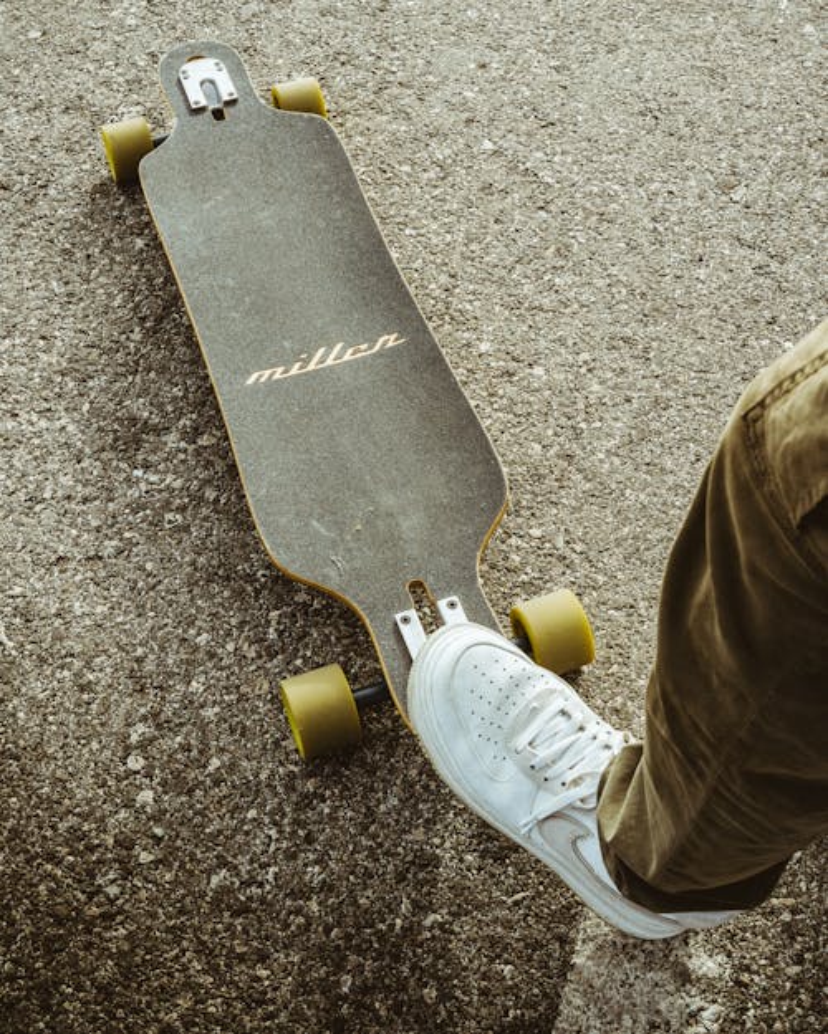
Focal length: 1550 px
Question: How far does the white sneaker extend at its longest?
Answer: 1.0 ft

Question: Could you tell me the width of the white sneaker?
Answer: 0.4 ft

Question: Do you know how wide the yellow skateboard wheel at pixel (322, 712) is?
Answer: 0.2 ft

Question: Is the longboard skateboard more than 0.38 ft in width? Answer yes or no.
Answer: yes

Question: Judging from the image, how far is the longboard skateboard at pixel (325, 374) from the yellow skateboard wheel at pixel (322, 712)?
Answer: 1.1 ft

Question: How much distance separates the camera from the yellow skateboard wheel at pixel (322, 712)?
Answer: 4.4 ft

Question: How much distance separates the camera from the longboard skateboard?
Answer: 5.0 ft

